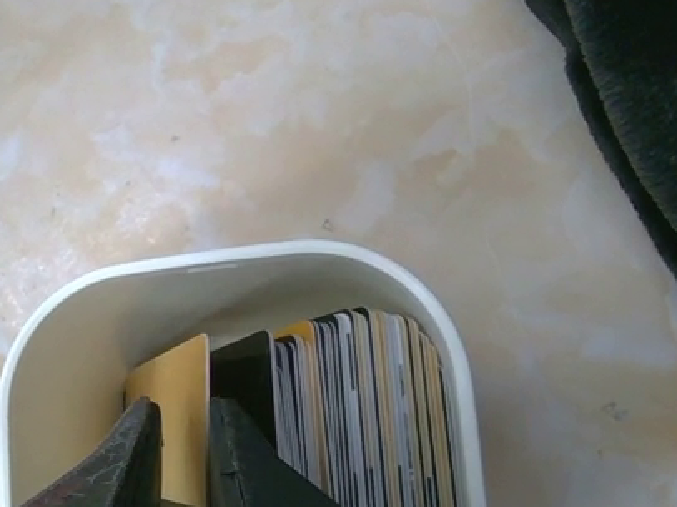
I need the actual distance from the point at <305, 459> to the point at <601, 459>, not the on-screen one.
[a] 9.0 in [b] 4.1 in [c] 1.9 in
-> b
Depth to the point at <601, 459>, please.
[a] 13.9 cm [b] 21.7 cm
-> b
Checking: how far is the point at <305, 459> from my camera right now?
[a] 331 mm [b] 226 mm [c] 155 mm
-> c
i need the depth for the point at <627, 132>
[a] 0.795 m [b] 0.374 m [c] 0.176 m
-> c
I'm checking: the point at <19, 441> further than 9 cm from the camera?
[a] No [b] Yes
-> b
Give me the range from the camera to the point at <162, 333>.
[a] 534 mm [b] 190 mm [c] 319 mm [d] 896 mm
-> b
